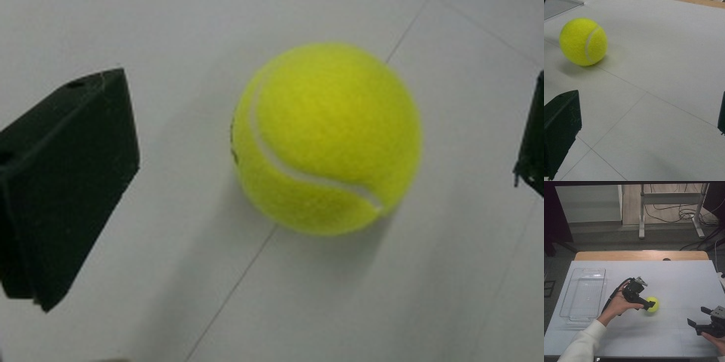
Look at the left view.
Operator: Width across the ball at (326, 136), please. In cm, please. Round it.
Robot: 6 centimetres
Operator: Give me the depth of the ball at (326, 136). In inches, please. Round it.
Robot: 5 inches
